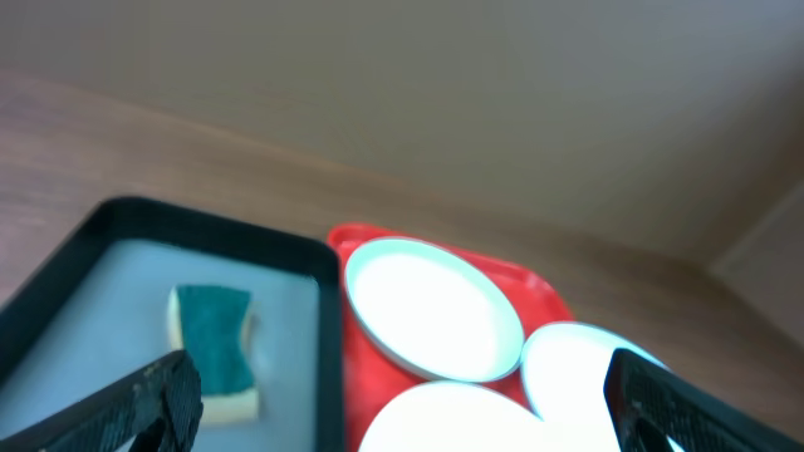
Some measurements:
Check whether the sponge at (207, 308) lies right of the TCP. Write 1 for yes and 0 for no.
0
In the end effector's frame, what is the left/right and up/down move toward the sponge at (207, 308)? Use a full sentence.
The in-plane displacement from the gripper axis to the sponge at (207, 308) amounts to 12.8 cm left and 9.4 cm down.
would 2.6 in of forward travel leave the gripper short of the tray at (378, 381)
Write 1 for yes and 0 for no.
1
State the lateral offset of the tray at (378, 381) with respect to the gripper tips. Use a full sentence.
To line the gripper up with the tray at (378, 381), it needs to move 1.8 cm left.
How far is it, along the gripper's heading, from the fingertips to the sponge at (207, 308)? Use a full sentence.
The fingertips would draw even with the sponge at (207, 308) after a forward move of 14.6 cm.
